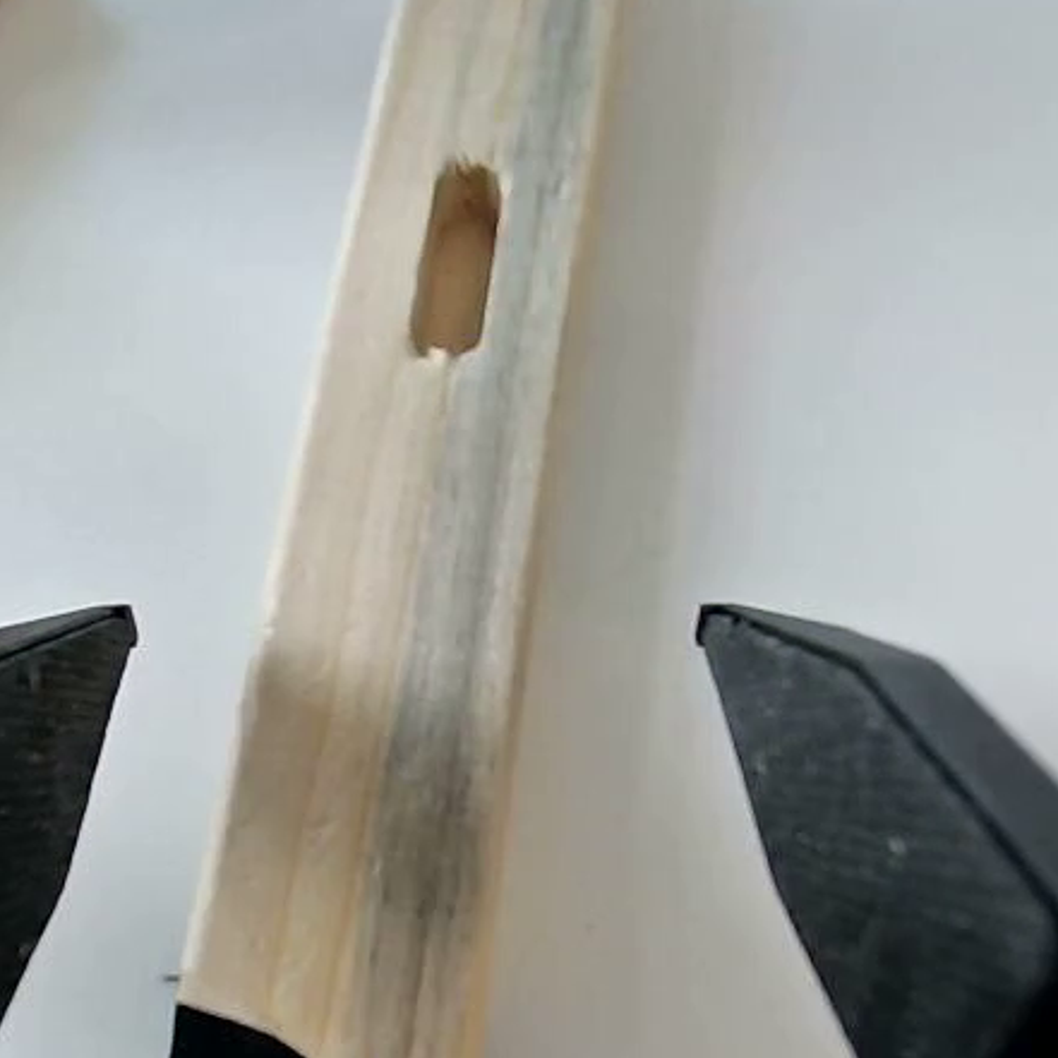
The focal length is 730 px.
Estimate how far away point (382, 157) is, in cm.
12.3
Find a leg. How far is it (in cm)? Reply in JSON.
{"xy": [430, 519], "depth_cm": 10.6}
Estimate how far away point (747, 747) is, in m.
0.09
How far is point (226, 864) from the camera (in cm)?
9.8
